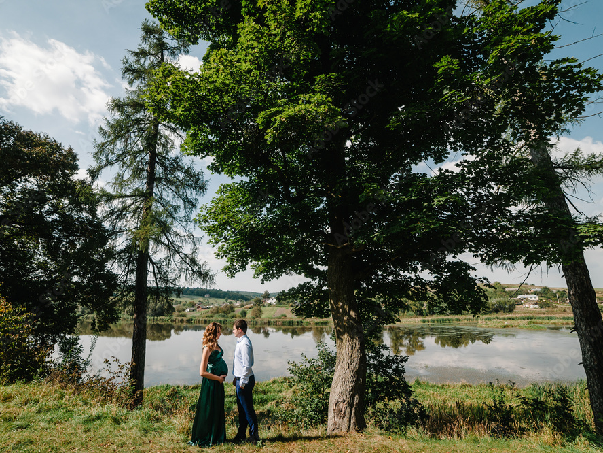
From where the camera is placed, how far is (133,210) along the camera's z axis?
11738mm

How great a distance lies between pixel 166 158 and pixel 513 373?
893 inches

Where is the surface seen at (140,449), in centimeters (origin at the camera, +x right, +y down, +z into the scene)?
(-248, 342, 446)

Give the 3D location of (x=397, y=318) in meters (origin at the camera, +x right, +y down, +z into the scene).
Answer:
(2.77, 2.66, 8.52)

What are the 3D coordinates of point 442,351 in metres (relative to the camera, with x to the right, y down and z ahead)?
(12.25, 10.92, 25.74)

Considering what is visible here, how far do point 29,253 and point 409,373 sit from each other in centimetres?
2081

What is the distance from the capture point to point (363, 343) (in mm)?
6660

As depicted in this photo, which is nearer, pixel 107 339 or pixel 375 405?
pixel 375 405

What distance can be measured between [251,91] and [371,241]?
3928 millimetres

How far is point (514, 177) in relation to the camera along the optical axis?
228 inches

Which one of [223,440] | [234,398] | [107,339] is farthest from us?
[107,339]

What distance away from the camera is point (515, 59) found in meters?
5.21

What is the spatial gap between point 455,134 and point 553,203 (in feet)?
12.9

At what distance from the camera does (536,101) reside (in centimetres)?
555

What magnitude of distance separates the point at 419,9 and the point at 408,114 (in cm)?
196

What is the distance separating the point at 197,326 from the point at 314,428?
49045 millimetres

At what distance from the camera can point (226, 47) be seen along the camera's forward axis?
25.8ft

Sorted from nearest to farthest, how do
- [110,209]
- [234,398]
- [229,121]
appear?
1. [229,121]
2. [110,209]
3. [234,398]

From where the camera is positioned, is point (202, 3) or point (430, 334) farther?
point (430, 334)

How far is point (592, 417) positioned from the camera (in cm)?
832

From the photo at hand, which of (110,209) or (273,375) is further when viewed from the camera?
(273,375)

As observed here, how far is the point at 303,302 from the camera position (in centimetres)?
913

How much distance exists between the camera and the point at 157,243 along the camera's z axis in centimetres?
1136
